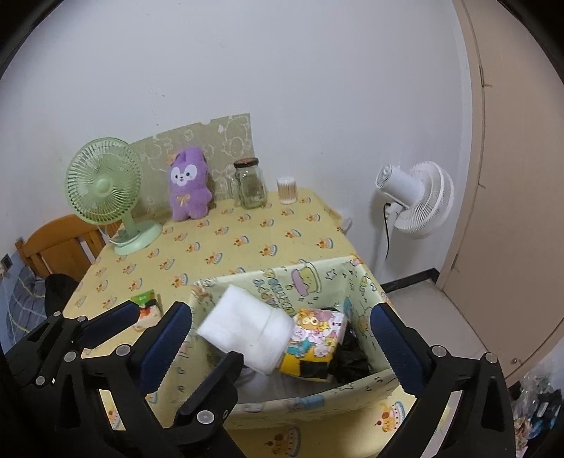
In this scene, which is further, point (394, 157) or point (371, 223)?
point (371, 223)

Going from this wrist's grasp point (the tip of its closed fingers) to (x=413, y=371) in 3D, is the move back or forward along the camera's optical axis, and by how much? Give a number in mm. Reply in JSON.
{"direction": "back", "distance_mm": 68}

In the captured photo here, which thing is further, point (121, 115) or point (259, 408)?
point (121, 115)

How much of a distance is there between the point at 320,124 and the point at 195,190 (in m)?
0.451

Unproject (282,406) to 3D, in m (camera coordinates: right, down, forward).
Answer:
(0.002, 0.112, 0.118)

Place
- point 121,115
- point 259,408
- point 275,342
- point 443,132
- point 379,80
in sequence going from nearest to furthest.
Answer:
point 259,408, point 275,342, point 121,115, point 379,80, point 443,132

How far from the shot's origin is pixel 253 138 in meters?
0.632

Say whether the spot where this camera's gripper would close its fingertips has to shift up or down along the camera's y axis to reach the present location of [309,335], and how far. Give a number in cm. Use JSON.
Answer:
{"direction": "down", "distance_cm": 5.7}

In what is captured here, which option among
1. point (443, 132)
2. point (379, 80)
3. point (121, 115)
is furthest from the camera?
point (443, 132)

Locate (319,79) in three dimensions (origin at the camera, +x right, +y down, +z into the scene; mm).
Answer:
(127, -527, 548)

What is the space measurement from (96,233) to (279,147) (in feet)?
2.619

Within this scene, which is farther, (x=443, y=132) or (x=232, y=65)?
(x=443, y=132)

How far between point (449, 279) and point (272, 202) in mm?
1177

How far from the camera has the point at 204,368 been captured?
0.601 ft

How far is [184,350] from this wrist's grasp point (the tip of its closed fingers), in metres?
0.112

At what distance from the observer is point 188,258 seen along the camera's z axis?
451 millimetres

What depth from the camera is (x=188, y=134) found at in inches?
23.04

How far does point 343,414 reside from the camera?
0.559 ft

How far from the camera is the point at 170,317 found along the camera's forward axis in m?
0.089

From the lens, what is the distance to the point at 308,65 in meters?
0.516

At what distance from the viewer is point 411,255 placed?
1.043 meters

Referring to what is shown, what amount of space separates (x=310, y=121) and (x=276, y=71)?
20.3 centimetres

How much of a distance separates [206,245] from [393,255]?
923 millimetres

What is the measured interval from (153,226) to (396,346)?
0.667 meters

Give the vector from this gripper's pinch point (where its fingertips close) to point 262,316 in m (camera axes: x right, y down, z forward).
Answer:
(-0.020, 0.042, 0.094)

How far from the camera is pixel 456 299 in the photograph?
0.969 metres

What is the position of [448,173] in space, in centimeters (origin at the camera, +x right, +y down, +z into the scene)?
(82.3, -33.6, 78.6)
